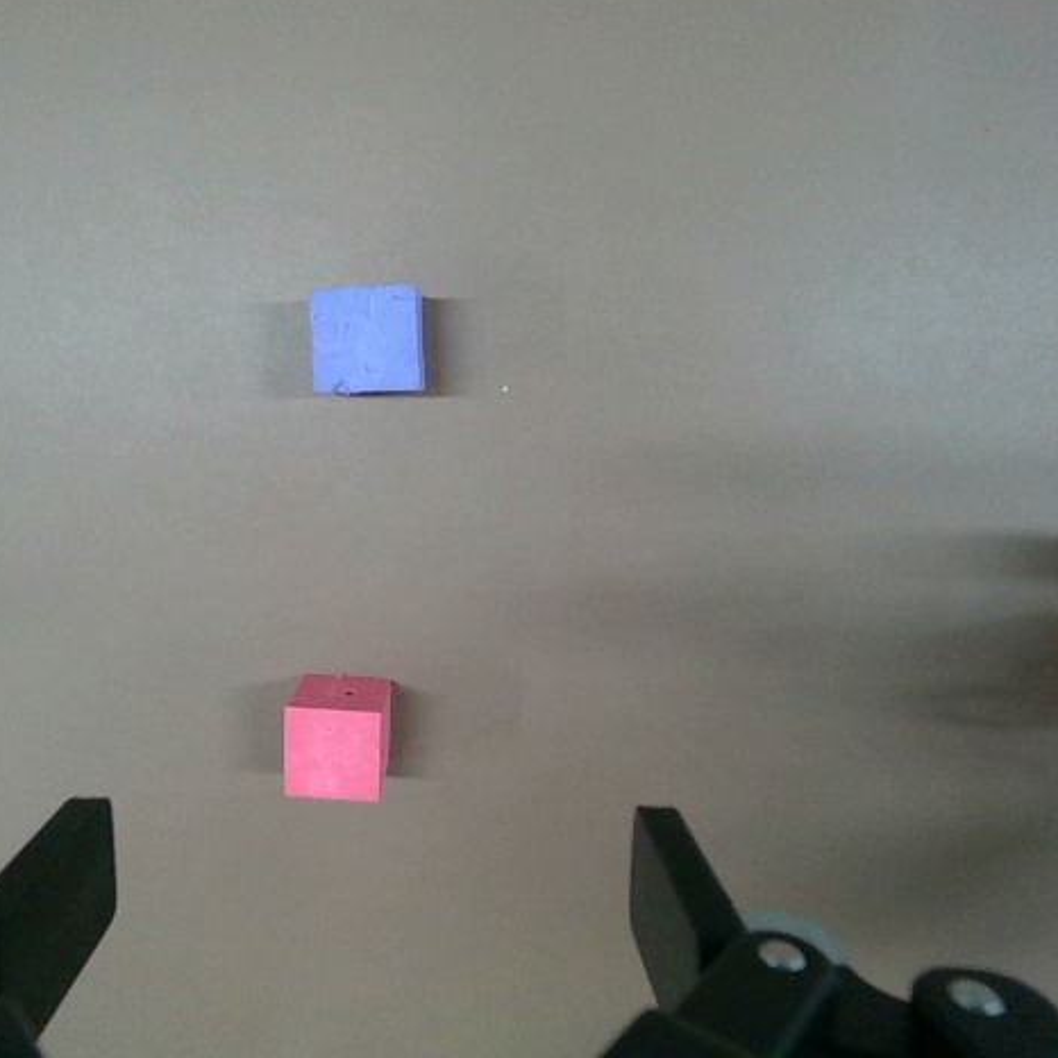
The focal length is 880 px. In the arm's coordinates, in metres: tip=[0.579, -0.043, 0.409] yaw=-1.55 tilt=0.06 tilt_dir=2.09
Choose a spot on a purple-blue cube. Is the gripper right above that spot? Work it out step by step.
Purple-blue cube: pixel (364, 325)
Where the gripper would land: (447, 543)
Gap right in the image ≈ -0.044 m
Gap up in the image ≈ 0.134 m
Image right, in the arm's axes = (cos(yaw), sin(yaw)) = (cos(-1.55), sin(-1.55)) = (0.021, -1.000)
Image up, in the arm's axes = (-sin(yaw), cos(yaw)) = (1.000, 0.021)
Move = gap right × image right + gap up × image up = -0.044 × (0.021, -1.000) + 0.134 × (1.000, 0.021) = (0.133, 0.047) m
New position = tip + move = (0.579, -0.043) + (0.133, 0.047) = (0.712, 0.004) m
Length of the move = √(0.133² + 0.047²) = 0.141 m
Lined up (within 0.02 m)? 0.141 ≥ 0.02, so no
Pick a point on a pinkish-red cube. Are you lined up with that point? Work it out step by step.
Pinkish-red cube: pixel (339, 716)
Where the gripper would land: (447, 543)
Gap right in the image ≈ -0.066 m
Gap up in the image ≈ -0.099 m
Image right, in the arm's axes = (cos(yaw), sin(yaw)) = (cos(-1.55), sin(-1.55)) = (0.021, -1.000)
Image up, in the arm's axes = (-sin(yaw), cos(yaw)) = (1.000, 0.021)
Move = gap right × image right + gap up × image up = -0.066 × (0.021, -1.000) + (-0.099) × (1.000, 0.021) = (-0.100, 0.064) m
New position = tip + move = (0.579, -0.043) + (-0.100, 0.064) = (0.479, 0.021) m
Length of the move = √((-0.100)² + 0.064²) = 0.119 m
Lined up (within 0.02 m)? 0.119 ≥ 0.02, so no
